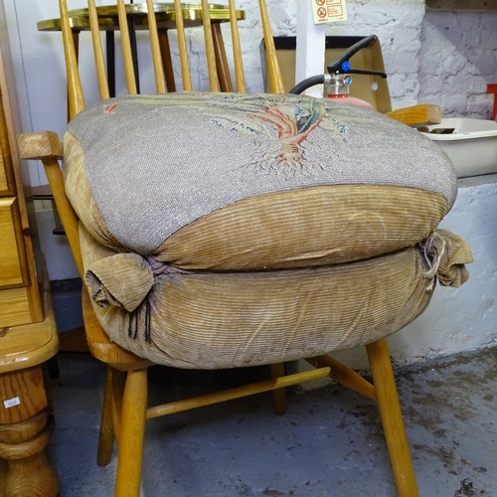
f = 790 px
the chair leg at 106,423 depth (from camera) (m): 1.5
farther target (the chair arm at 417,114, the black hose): black hose
